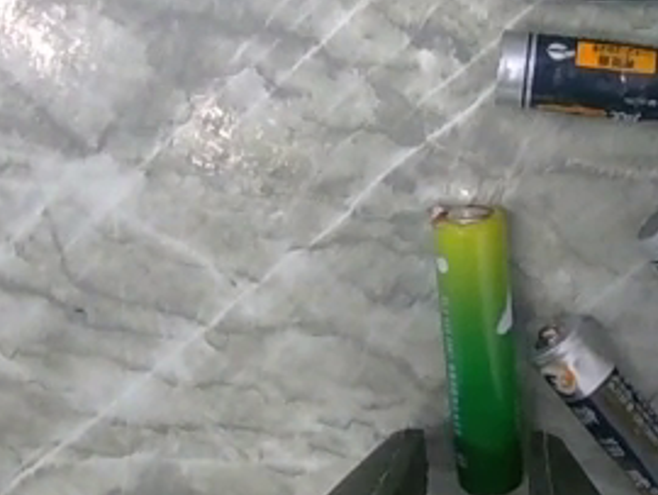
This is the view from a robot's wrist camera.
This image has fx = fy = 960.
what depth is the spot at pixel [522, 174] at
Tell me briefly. In camera coordinates, the spot at pixel [522, 174] has a depth of 13.4 cm.
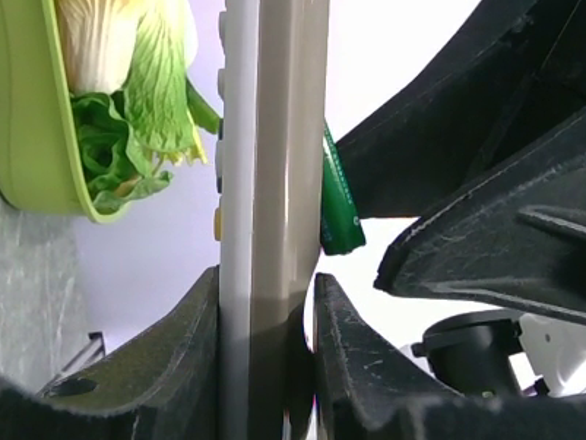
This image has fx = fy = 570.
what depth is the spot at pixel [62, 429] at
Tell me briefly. In camera coordinates, the spot at pixel [62, 429] has a depth of 4.4 cm.
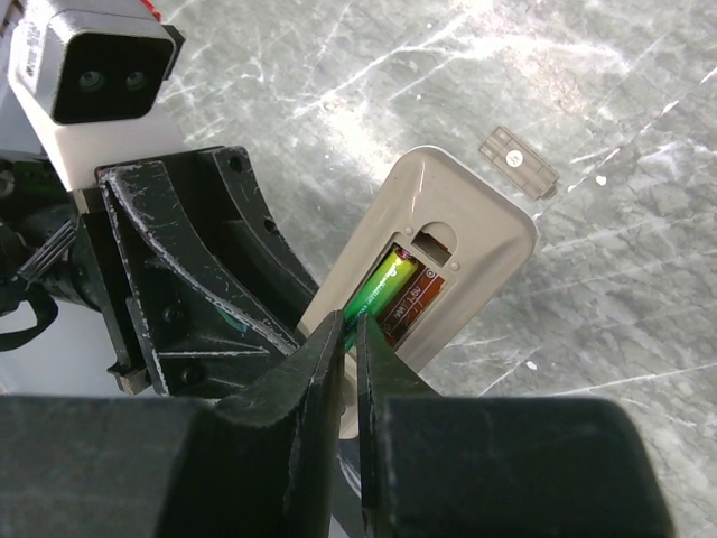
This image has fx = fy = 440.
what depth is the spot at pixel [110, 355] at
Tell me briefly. In camera coordinates, the spot at pixel [110, 355] has a depth of 53.3 cm.
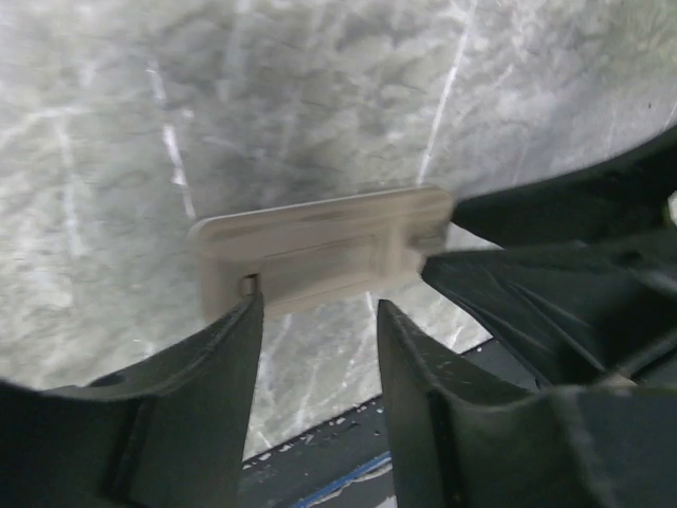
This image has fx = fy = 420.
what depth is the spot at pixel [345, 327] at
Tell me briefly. In camera coordinates, the spot at pixel [345, 327] has a depth of 23.6 cm.
